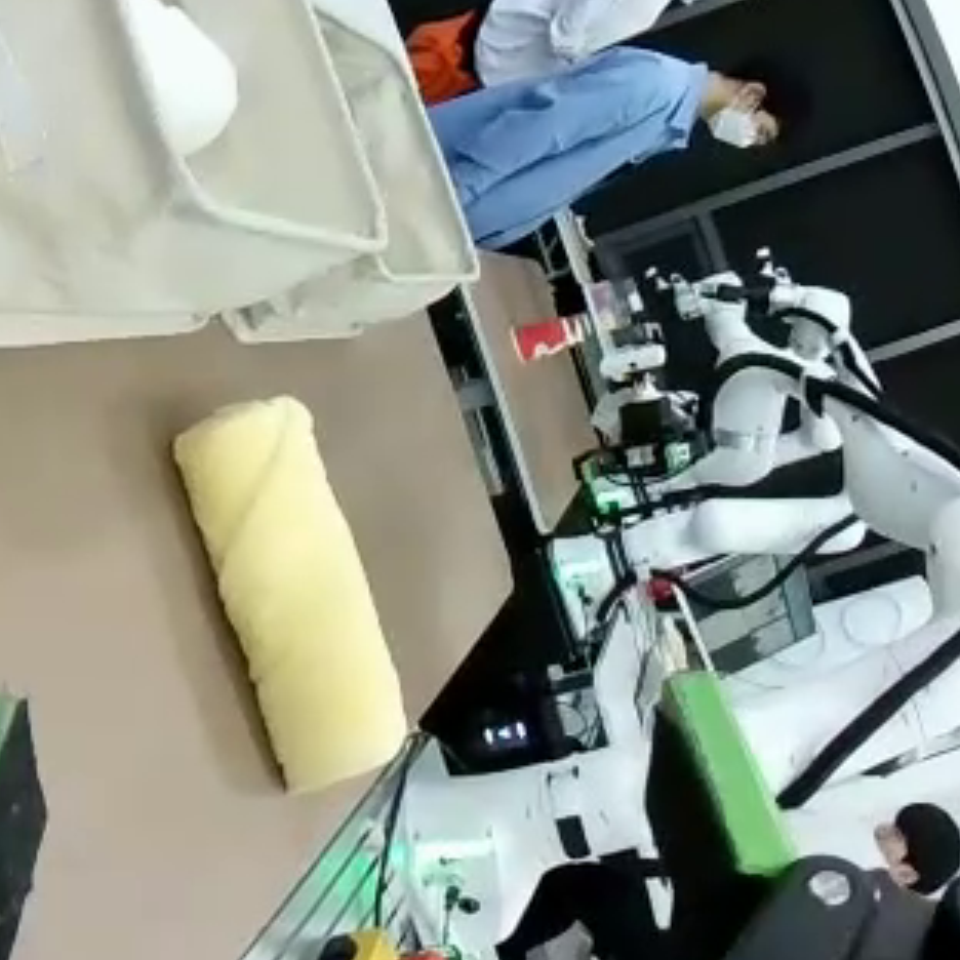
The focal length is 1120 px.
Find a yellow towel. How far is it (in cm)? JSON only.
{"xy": [293, 635], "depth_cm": 58.3}
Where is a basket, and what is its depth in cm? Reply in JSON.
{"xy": [72, 109], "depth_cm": 41.6}
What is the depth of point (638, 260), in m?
4.052
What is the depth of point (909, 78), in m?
3.616
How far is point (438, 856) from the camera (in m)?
1.060
